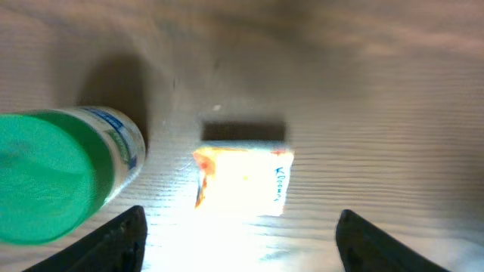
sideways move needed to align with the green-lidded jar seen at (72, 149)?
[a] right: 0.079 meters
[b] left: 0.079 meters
[b] left: 0.079 meters
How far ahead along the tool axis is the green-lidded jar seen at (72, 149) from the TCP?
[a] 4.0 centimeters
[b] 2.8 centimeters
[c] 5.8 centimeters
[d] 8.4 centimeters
[b] 2.8 centimeters
